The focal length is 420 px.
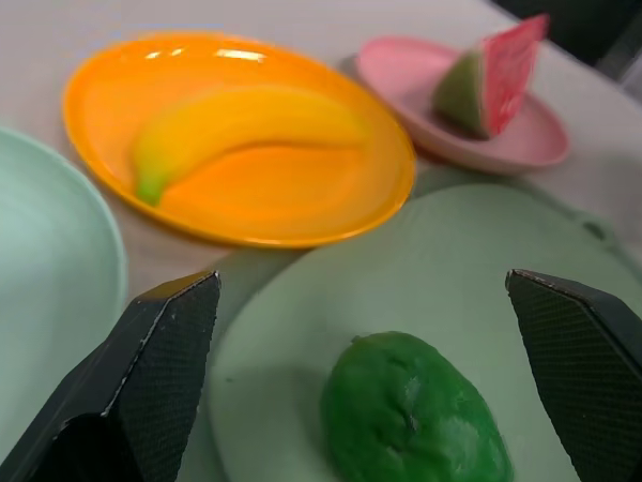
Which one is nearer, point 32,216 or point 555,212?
point 32,216

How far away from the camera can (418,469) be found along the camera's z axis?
0.116 m

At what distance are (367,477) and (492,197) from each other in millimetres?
239

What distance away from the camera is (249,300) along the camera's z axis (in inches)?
7.23

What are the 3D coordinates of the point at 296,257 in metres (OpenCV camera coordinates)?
(-0.012, 0.008, 0.210)

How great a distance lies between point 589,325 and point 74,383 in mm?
82

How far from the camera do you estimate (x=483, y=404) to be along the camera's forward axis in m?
0.138

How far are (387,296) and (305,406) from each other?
0.073m

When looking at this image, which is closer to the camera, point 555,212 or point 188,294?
point 188,294

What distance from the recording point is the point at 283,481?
141mm

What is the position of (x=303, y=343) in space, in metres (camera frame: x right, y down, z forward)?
(-0.007, 0.044, 0.178)

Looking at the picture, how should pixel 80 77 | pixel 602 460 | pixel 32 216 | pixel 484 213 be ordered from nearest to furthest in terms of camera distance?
pixel 602 460, pixel 32 216, pixel 80 77, pixel 484 213

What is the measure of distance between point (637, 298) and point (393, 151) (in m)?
0.191

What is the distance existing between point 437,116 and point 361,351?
0.275 metres

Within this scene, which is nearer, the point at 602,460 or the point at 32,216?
the point at 602,460

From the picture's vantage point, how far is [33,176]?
0.185m

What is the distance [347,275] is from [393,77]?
238mm

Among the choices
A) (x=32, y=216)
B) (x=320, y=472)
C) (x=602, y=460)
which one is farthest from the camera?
(x=32, y=216)

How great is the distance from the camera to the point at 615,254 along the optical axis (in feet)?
0.993

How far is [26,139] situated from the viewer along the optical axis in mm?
188

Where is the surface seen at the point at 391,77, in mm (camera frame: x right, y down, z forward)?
(62, -145, 374)

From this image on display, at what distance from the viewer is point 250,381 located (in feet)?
0.526

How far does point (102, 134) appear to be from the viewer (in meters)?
0.214
